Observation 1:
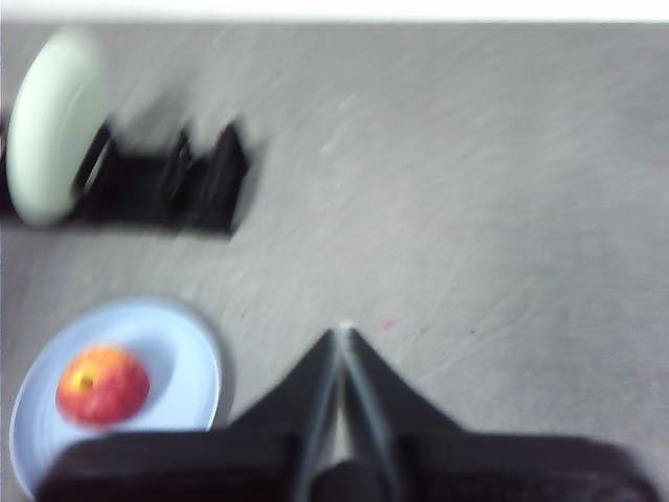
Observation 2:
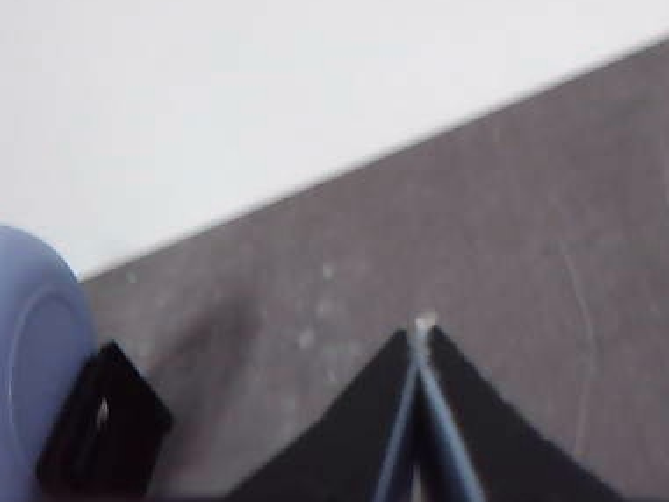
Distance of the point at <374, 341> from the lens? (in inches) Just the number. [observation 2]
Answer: 21.9
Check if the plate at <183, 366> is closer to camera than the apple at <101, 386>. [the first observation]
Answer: nope
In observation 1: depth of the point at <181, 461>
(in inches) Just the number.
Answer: 2.1
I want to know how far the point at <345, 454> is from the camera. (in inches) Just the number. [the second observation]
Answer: 3.5
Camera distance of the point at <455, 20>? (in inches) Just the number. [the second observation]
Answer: 29.0
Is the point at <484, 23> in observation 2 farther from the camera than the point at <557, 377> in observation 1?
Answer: yep
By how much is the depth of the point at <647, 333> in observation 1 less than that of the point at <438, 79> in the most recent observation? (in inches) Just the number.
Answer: 11.1
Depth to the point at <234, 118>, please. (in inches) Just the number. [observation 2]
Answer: 31.5
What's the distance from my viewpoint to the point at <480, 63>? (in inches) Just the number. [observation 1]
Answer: 28.2
